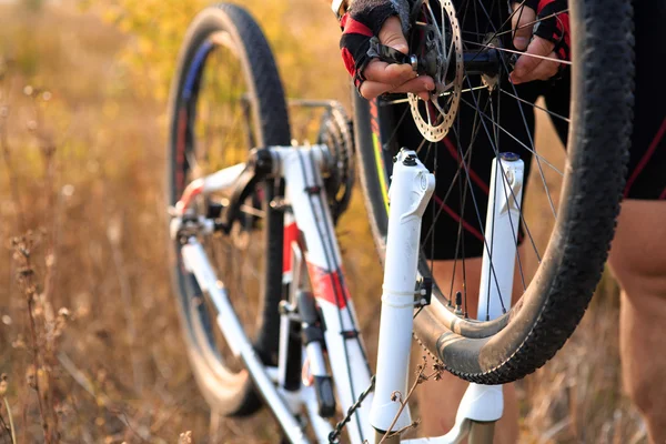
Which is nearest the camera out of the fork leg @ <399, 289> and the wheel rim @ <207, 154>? The fork leg.
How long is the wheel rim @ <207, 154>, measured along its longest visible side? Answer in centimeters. 61.4 cm.
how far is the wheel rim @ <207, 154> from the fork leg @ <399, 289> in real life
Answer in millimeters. 1027 mm.
